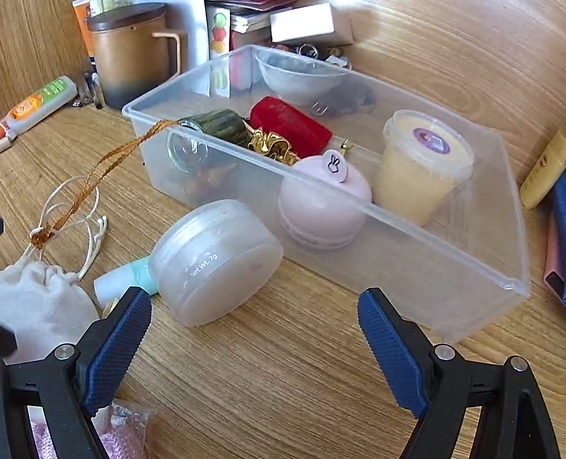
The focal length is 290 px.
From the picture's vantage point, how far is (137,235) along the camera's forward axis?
0.624 ft

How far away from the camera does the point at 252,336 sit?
160mm

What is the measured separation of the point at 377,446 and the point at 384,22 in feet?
1.28

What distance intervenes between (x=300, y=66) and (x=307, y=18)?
0.203 ft

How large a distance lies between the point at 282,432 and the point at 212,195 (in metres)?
0.15

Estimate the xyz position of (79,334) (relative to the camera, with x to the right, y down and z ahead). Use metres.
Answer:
(-0.100, 0.055, 0.114)

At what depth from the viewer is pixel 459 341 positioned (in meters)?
0.17

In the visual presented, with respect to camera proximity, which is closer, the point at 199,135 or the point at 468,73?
the point at 199,135

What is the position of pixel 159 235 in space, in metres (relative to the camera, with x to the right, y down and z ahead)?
(-0.086, 0.005, 0.193)

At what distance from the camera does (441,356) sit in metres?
0.07

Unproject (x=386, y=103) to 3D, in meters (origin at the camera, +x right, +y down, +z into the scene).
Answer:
(0.094, -0.110, 0.232)

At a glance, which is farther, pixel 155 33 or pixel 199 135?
pixel 155 33

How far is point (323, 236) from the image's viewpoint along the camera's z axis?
0.16m

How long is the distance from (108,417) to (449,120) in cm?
31.0

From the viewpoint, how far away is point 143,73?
0.839 feet

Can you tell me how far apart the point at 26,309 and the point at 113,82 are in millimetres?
261

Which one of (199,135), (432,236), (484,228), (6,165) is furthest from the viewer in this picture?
(6,165)

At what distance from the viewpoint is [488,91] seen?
25.3cm

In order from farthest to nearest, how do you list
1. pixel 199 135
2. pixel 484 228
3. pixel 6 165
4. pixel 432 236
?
pixel 6 165, pixel 484 228, pixel 199 135, pixel 432 236

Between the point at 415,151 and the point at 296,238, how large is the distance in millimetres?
92

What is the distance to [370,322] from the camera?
0.10 m

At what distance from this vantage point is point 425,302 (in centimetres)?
15.3

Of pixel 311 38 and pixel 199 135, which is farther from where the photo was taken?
pixel 311 38
